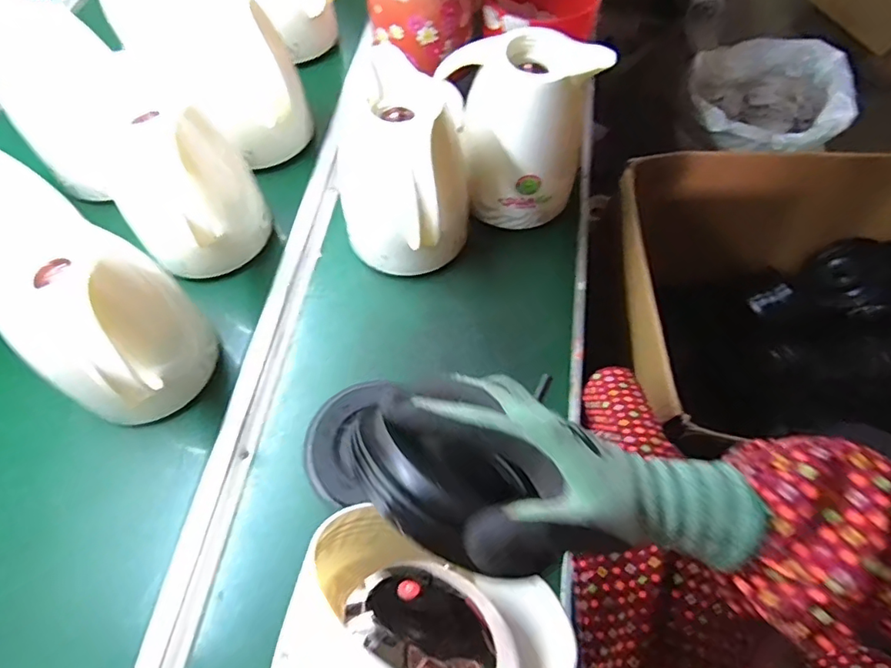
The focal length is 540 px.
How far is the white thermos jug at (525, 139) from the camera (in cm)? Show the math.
Edges: (528, 26), (527, 229)
True span ≈ 24.7 cm
Apparent span = √((528 − 527)² + (229 − 26)²) = 203 px
Depth = focal length × true span ÷ apparent span = 540 × 24.7 ÷ 203 = 65.7 cm
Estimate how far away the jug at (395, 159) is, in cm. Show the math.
Edges: (395, 46), (393, 276)
True span ≈ 26.3 cm
Apparent span = √((395 − 393)² + (276 − 46)²) = 230 px
Depth = focal length × true span ÷ apparent span = 540 × 26.3 ÷ 230 = 61.7 cm
